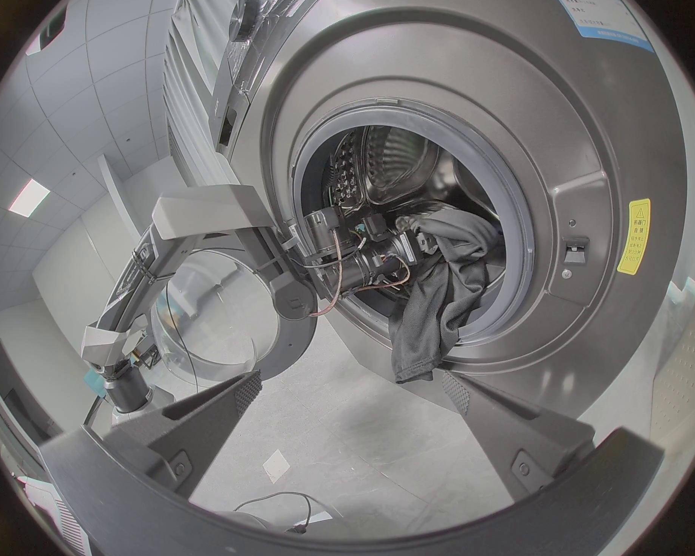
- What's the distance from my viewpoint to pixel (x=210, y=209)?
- That's 7.4 inches.
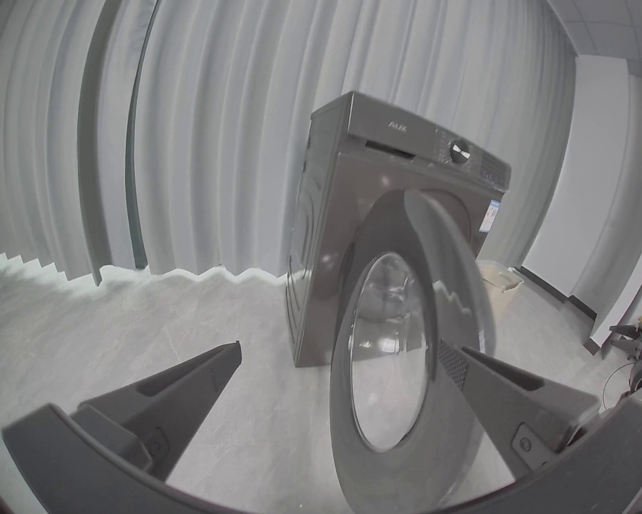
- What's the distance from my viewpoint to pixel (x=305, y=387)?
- That's 26.2 inches.
